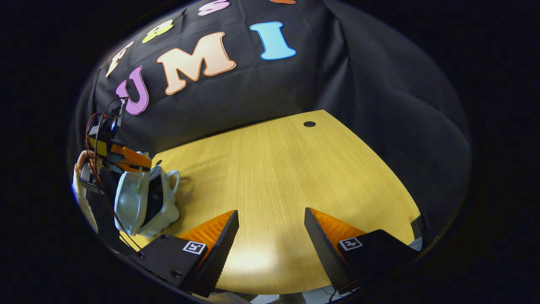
**Question:** depth of the table located at (279, 169)
**Answer:** about 41 cm

**Question:** the surface at (225, 188) or the surface at (338, 85) nearer to camera
**Answer:** the surface at (225, 188)

**Question:** The surface at (322, 253) vs the surface at (177, 216): is the first one farther from the camera? (Y/N)
**Answer:** N

**Question:** Which is closer: the surface at (262, 216), the surface at (291, 147)?
**Answer:** the surface at (262, 216)

**Question:** What's the camera's distance to the surface at (339, 130)?
**Answer:** about 49 cm

**Question:** Estimate, in the real 3D scene, the distance from the surface at (262, 216) to the surface at (322, 253).
**Answer:** about 24 cm

